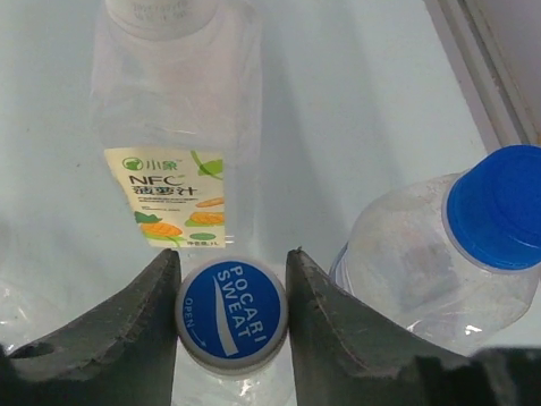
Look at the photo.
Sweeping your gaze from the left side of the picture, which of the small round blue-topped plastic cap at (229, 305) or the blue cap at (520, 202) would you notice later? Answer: The blue cap
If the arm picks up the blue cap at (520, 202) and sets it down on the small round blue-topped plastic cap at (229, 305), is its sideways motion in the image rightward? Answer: No
